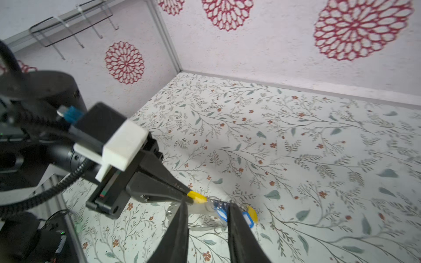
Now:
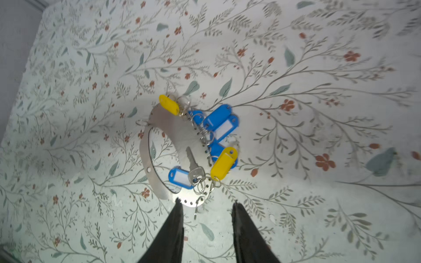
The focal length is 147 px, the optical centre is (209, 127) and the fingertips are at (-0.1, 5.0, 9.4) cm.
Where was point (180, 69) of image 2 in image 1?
[266, 173]
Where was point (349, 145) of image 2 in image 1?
out of view
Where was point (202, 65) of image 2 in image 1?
[286, 183]
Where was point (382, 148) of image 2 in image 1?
out of view
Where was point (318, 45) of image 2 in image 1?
[396, 234]
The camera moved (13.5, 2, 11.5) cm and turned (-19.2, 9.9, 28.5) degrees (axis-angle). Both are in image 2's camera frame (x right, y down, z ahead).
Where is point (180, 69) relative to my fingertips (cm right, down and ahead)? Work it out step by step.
Same point in image 1: (266, 173)
Lens distortion: small
With the camera's turn undone = (266, 173) rotated by (19.2, -9.9, -28.5) degrees = (241, 99)
Disparity in x = 241 - 180 = 61 px
Pixels from centre = 241 - 209 = 32 px
Depth = (focal length · move right - pixels from centre · move ahead) / disparity = (147 · 13.5 - 32 · 11.5) / 61 = (1984.5 - 368) / 61 = 1616.5 / 61 = 26.5 cm
Right of the camera ≈ -5.2 cm
Down from the camera ≈ -9.8 cm
Offset = (right, down, depth) - fingertips = (-5.2, -9.8, 26.5) - (-0.1, 5.0, 9.4) = (-5.1, -14.8, 17.1) cm
Would the fingertips close on that exact spot? no
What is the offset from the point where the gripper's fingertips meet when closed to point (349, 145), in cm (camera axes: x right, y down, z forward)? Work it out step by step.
Same point in image 1: out of view, so can't triangulate
Depth by eye ≈ 16.5 cm
Right of the camera ≈ 15.7 cm
Down from the camera ≈ 1.8 cm
Offset = (right, down, depth) - fingertips = (15.7, 1.8, 16.5) - (-0.1, 5.0, 9.4) = (15.8, -3.2, 7.1) cm
Would the fingertips close on that exact spot? no
